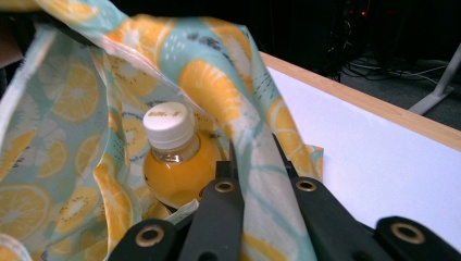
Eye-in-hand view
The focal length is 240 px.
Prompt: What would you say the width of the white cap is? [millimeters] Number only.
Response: 28

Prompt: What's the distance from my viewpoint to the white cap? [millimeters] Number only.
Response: 147

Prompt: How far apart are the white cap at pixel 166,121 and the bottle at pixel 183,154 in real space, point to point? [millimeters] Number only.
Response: 26

